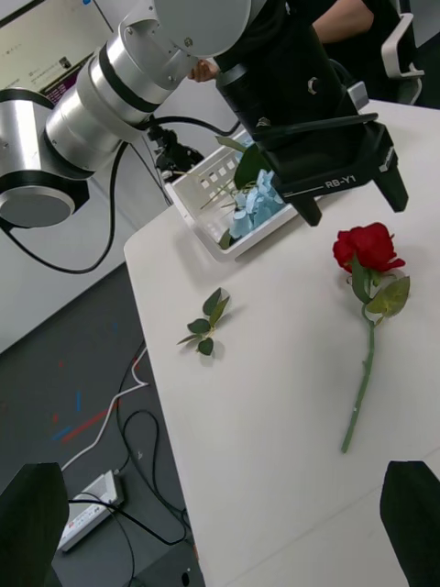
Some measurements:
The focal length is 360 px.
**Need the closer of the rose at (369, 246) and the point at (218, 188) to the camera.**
The rose at (369, 246).

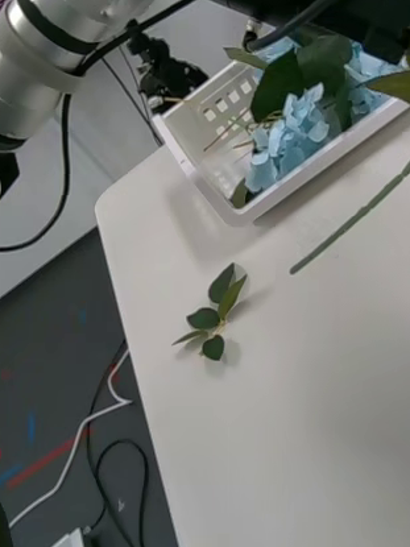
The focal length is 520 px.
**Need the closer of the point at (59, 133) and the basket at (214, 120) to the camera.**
The basket at (214, 120).

